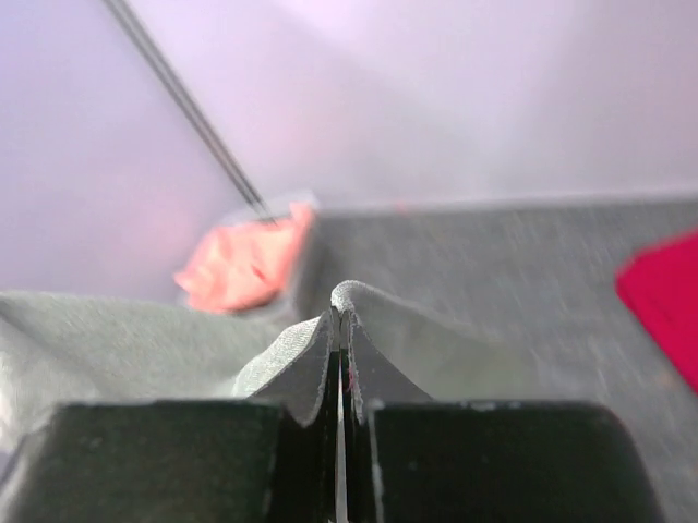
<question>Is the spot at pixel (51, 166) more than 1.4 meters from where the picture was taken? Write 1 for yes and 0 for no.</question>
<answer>0</answer>
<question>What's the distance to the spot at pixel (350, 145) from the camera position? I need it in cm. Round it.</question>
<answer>89 centimeters.</answer>
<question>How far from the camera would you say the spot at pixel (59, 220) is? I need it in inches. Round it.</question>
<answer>31 inches.</answer>
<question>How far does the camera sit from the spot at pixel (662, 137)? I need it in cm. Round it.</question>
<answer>62 centimeters.</answer>
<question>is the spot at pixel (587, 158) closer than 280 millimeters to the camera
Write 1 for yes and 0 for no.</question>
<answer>0</answer>
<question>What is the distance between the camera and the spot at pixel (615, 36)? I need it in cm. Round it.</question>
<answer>56 centimeters.</answer>
